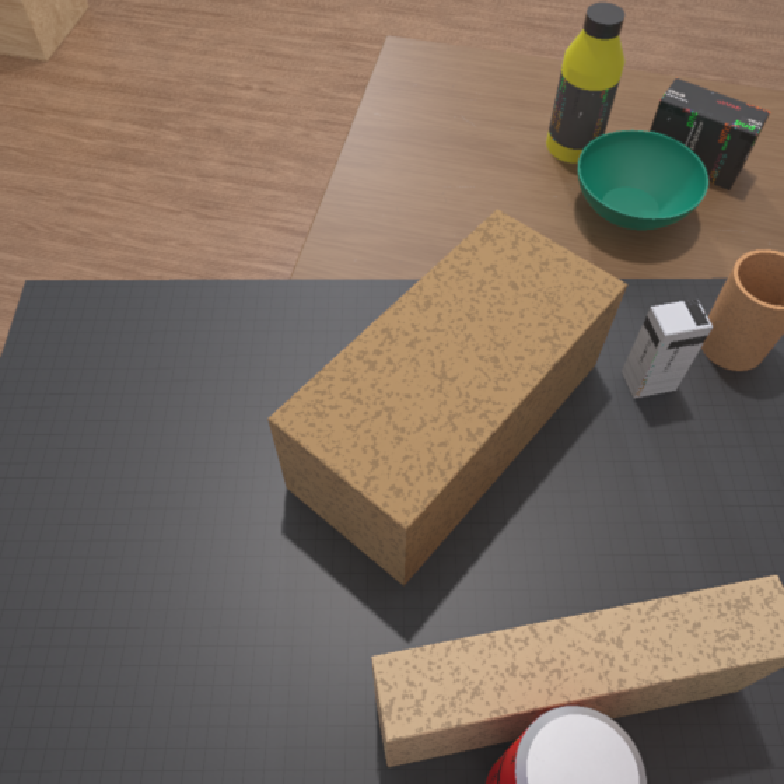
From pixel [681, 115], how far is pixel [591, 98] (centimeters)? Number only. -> 8.1
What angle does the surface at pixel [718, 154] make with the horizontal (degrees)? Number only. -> 90
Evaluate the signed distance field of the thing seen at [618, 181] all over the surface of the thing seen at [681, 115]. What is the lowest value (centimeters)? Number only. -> 1.6
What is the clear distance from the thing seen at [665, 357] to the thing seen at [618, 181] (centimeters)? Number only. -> 11.1
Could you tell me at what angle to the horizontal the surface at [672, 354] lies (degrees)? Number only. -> 90
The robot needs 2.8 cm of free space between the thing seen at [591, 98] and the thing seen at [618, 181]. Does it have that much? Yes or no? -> No
